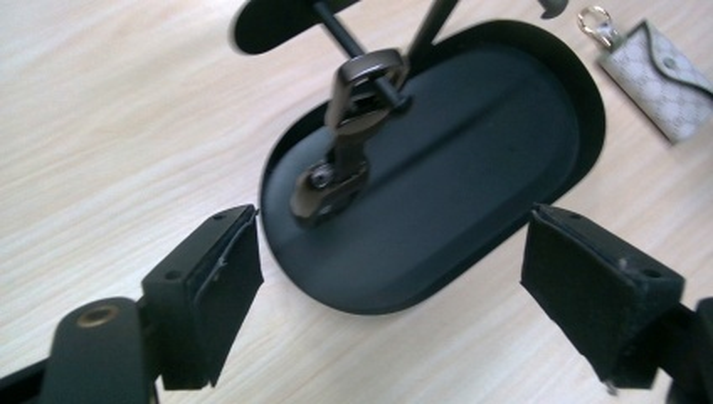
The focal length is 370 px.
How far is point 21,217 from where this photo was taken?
0.24 meters

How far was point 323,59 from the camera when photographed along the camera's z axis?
29.9cm

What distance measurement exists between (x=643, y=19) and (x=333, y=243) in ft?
1.27

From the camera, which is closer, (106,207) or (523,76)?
(106,207)

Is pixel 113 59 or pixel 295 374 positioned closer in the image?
pixel 295 374

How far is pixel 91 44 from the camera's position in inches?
10.66

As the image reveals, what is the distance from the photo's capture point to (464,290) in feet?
0.90

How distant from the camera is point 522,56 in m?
0.33

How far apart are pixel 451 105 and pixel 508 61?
74 mm

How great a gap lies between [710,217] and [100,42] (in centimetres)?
53.0

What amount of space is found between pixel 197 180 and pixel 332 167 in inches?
4.94

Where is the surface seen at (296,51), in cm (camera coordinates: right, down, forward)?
(-4.9, -12.3, 29.7)

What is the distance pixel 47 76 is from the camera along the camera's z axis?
261 mm

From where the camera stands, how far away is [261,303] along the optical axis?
0.25 meters

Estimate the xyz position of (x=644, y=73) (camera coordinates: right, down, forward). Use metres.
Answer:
(0.257, -0.115, 0.323)

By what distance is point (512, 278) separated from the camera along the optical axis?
284 mm

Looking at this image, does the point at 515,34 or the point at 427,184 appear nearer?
the point at 427,184

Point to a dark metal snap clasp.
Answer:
(340, 143)
